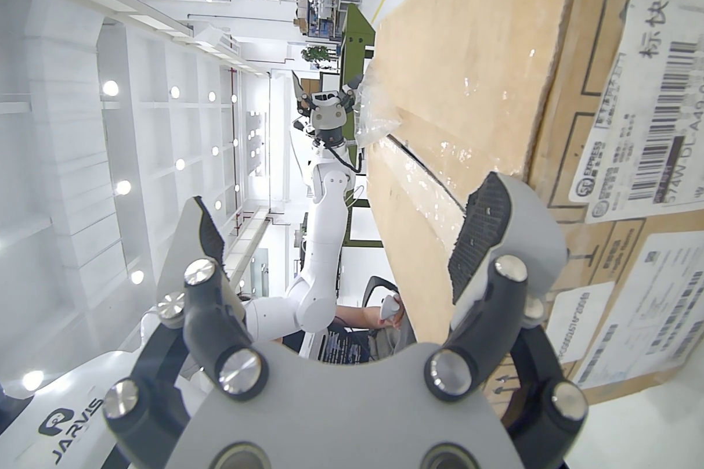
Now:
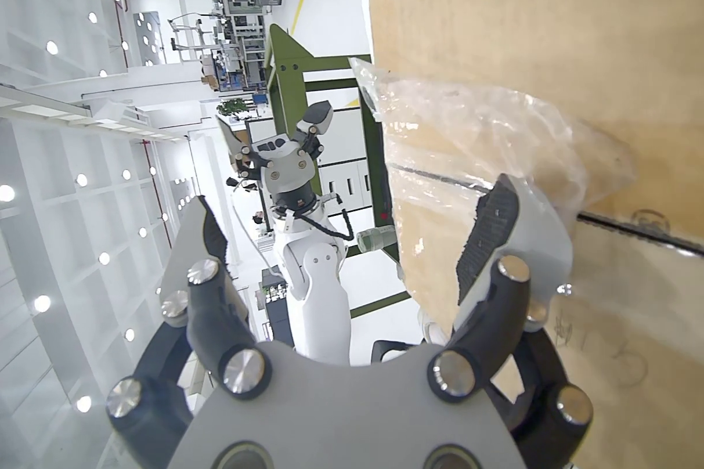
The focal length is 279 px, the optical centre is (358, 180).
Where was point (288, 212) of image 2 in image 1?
[321, 142]
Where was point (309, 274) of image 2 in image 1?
[325, 188]
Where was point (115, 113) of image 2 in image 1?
[213, 38]
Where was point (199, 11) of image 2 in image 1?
out of view
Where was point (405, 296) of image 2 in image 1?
hidden
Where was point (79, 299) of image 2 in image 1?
[155, 187]
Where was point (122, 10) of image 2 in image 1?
out of view
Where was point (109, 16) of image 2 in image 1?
out of view
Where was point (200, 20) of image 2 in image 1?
out of view
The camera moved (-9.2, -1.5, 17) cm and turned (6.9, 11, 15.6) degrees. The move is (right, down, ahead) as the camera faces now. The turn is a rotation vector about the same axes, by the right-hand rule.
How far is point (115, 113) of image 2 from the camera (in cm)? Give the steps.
Match in image 1: (213, 38)
Lens distortion: too large to triangulate
Estimated depth ≈ 469.7 cm
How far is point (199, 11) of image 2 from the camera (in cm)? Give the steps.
Match in image 1: out of view, so can't triangulate
Estimated depth ≈ 526.9 cm
